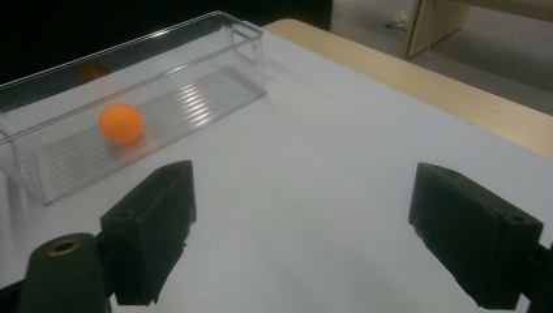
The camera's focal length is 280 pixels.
From the camera's point of view, which is nearer: the spot at 342,95 or the spot at 346,189?
[1] the spot at 346,189
[2] the spot at 342,95
Answer: [1]
From the camera's point of view, which is nearer: the spot at 95,119 or the spot at 329,72?
[1] the spot at 95,119
[2] the spot at 329,72
Answer: [1]
From the camera's point of view, which is nearer: the spot at 404,13 or the spot at 324,144?
[1] the spot at 324,144
[2] the spot at 404,13
Answer: [1]
Checking: how far is the spot at 329,72 from the spot at 39,33?
[1] 1.758 meters
[2] 0.883 meters
Answer: [2]
I want to know how far the spot at 346,189 is from the spot at 324,144.
[1] 0.115 meters
[2] 0.081 meters
[3] 0.057 meters
[4] 0.163 meters
Answer: [3]
